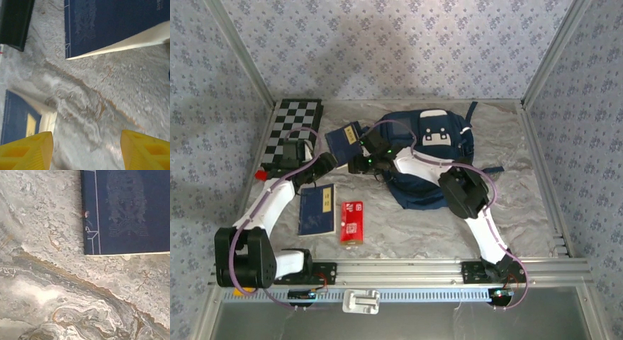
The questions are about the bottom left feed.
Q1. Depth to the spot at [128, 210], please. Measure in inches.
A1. 8.5

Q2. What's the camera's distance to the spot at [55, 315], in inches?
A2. 7.8

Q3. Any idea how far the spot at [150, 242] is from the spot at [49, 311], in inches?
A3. 3.9

